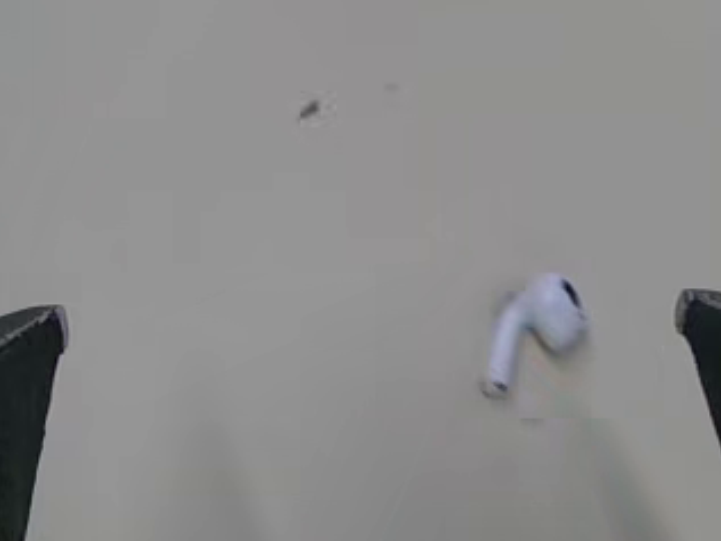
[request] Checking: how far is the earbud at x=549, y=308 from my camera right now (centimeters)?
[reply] The earbud at x=549, y=308 sits about 18.6cm away.
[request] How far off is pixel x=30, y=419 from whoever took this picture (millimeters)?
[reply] Around 88mm.
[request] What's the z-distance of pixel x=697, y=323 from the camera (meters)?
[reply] 0.103m or so.
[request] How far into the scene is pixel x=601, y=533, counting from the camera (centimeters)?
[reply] Around 15.9cm.
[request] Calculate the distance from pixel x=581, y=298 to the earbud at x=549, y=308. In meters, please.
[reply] I get 0.009m.
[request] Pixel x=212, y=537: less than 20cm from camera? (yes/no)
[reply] Yes.
